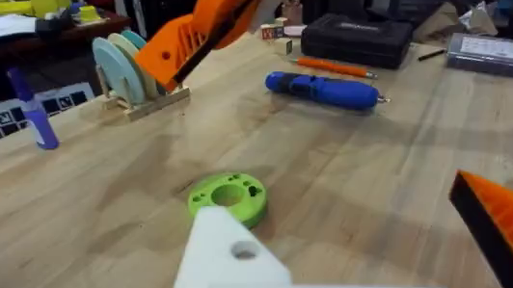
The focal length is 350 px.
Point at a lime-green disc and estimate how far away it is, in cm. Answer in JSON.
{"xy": [231, 190], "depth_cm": 41.6}
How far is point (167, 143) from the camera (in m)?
0.522
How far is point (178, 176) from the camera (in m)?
0.458
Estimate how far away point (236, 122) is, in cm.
57.1
